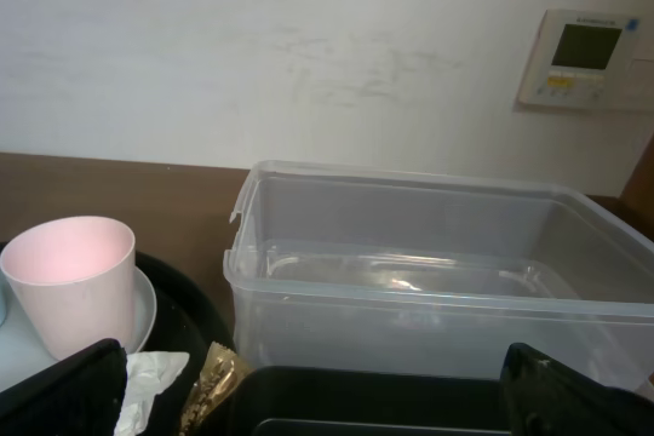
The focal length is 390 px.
Suppose the robot spins its wrist half a turn around the camera's viewing axis. Would the pink cup then appear right or left of the foil wrapper?
=> Right
Sorting detections by x descending, would the pink cup come after or before an object sitting exactly at the image centre?
=> After
Which side of the photo, top or bottom, should a crop start from so that the foil wrapper disappears before the pink cup?
=> Bottom
